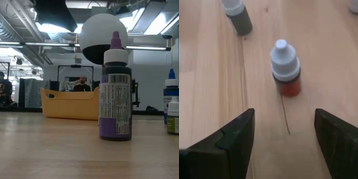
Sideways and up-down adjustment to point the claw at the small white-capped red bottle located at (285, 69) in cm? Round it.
left by 0, up by 3
